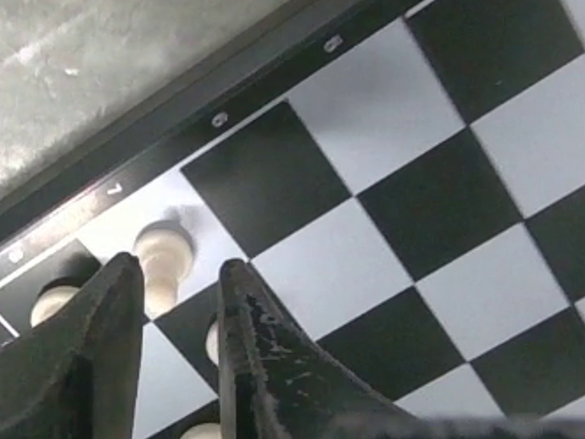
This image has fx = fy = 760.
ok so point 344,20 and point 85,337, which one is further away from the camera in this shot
point 344,20
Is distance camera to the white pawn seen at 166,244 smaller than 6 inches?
no
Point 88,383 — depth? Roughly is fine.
3 inches
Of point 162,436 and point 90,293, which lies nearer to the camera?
point 90,293
